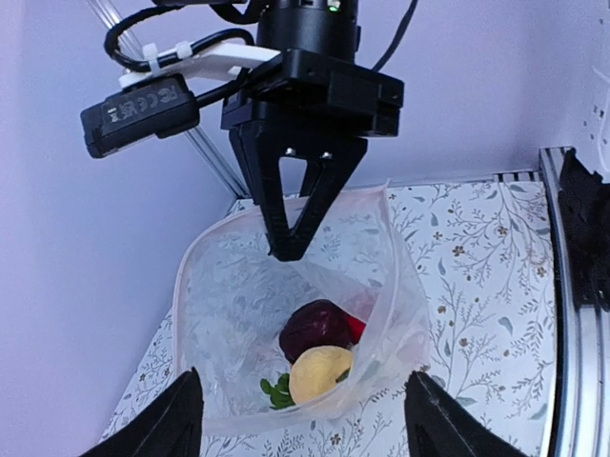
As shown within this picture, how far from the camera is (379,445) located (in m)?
0.312

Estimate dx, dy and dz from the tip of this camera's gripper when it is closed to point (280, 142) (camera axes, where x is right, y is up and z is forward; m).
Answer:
(-0.011, 0.091, 0.057)

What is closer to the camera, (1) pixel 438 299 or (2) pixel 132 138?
(2) pixel 132 138

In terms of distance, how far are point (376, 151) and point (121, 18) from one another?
0.645 m

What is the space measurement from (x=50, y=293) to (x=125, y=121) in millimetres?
554

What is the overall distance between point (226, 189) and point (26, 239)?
1.713 feet

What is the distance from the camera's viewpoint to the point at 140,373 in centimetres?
56.8

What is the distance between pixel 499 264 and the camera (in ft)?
1.282

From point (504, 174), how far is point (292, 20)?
20.50 inches

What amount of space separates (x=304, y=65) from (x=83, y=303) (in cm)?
62.6

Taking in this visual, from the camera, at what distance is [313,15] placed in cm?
13.8

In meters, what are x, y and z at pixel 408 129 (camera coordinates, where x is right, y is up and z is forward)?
(0.196, 0.177, 0.563)

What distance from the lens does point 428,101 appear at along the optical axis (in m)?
0.505

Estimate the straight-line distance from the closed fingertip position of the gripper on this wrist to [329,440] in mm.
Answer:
330

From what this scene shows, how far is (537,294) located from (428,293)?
15.2 cm

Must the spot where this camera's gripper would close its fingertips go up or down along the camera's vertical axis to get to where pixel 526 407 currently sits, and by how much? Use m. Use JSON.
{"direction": "down", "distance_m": 0.149}

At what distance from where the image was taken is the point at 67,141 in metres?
0.503

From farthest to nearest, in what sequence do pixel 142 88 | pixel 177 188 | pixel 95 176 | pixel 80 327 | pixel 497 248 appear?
pixel 177 188 > pixel 95 176 > pixel 80 327 > pixel 497 248 > pixel 142 88

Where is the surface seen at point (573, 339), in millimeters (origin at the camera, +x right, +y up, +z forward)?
(318, -135, 273)

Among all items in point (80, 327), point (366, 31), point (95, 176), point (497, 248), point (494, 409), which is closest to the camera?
point (494, 409)

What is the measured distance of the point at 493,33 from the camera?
1.220ft

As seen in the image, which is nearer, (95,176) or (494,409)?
(494,409)

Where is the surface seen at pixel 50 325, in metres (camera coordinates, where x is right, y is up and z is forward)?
(-0.467, -0.187, 0.460)

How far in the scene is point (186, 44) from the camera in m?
0.112

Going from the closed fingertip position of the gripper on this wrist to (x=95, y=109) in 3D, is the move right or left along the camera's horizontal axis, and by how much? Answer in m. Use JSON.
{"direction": "left", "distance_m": 0.089}

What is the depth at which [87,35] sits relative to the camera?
1.681ft

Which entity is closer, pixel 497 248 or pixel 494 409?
pixel 494 409
